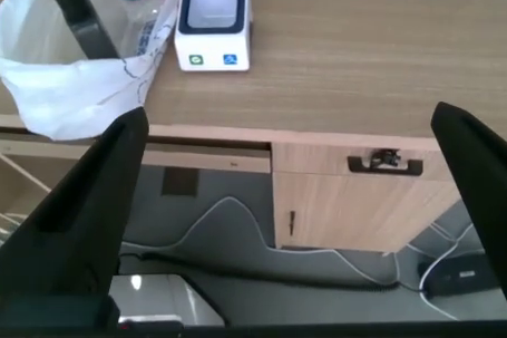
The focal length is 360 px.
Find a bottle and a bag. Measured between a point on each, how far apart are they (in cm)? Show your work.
Bottle: pixel (84, 21), depth ≈ 42.7 cm
Bag: pixel (74, 92), depth ≈ 40.4 cm
Gap in the image plane ≈ 8.6 cm
Depth gap = 42.7 − 40.4 = 2.3 cm
Distance = √(gap in the image plane² + depth gap²) = √(8.6² + 2.3²) = 8.9 cm
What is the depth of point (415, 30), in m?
0.545
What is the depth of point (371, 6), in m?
0.576
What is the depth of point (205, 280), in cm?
104.1
